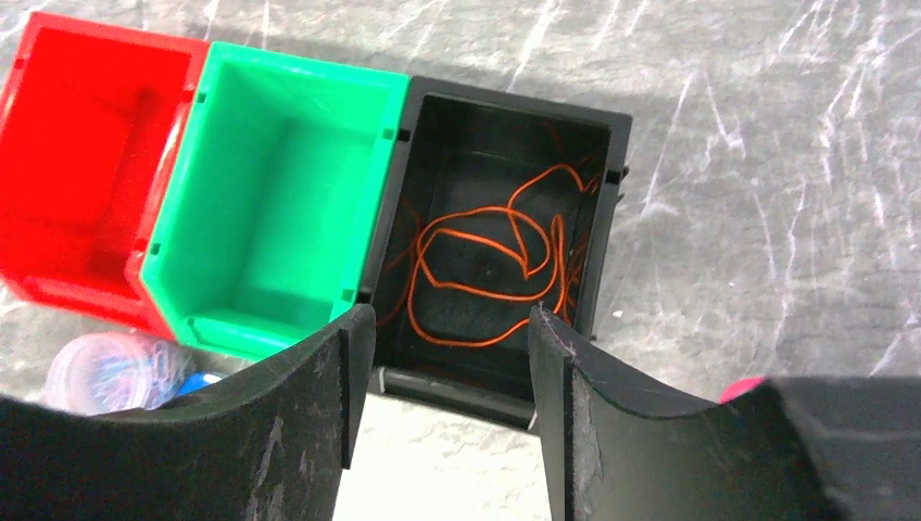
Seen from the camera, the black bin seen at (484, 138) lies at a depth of thirty centimetres.
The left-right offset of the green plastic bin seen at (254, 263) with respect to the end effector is fifteen centimetres to the left.
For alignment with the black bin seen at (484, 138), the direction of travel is right.
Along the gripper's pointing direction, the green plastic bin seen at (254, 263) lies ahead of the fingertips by thirteen centimetres.
